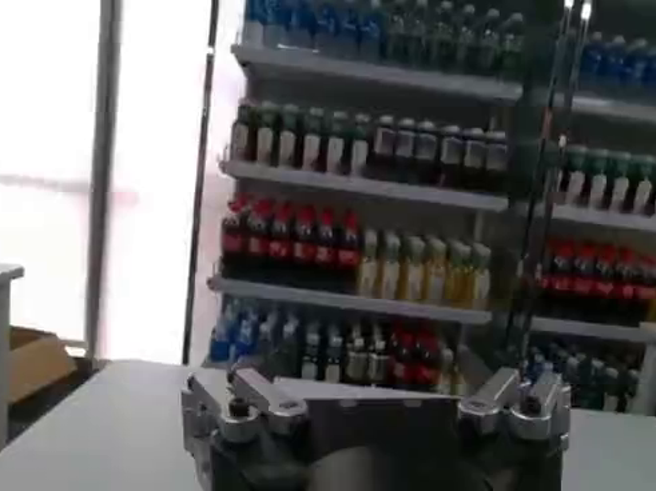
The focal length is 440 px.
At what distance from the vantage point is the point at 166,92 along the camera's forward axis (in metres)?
1.904

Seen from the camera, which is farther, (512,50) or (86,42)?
(86,42)

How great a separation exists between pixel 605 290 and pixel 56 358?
2087mm

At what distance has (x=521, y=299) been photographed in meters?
1.257

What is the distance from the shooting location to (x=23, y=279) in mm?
2034

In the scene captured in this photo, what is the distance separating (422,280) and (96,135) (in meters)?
1.509

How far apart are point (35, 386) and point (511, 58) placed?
6.850 feet

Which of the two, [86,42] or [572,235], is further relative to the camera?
[86,42]

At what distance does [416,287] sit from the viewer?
1.369 m

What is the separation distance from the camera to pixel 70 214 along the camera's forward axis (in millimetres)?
1994

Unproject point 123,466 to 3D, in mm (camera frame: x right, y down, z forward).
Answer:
(-185, 200, 401)

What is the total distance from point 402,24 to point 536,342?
3.847 ft

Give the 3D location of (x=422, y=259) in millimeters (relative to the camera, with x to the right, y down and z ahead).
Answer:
(301, 44, 1383)

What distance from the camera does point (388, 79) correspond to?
4.313 ft

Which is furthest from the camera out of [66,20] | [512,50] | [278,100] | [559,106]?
[66,20]

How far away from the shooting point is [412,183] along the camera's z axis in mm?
1397

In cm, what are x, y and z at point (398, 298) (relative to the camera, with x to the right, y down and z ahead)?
(22.4, 16.6, 138.0)

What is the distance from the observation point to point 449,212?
1.696m

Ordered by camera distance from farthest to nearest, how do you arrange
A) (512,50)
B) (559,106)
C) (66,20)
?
(66,20) → (512,50) → (559,106)

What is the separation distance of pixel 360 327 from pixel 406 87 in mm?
821

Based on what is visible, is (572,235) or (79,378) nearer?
(572,235)

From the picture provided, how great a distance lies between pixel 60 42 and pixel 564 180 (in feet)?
6.762

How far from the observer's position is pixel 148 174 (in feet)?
6.389
